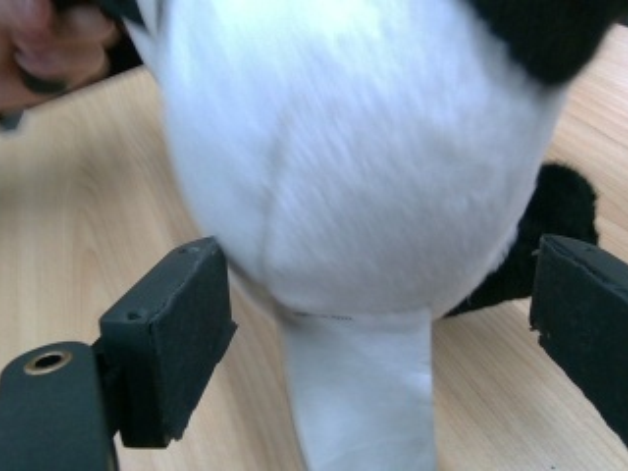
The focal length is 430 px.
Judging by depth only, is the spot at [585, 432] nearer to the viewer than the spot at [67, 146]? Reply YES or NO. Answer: YES
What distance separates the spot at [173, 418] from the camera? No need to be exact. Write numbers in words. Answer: three inches
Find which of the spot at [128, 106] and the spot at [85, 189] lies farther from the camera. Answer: the spot at [128, 106]
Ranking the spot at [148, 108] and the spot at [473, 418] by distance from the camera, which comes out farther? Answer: the spot at [148, 108]
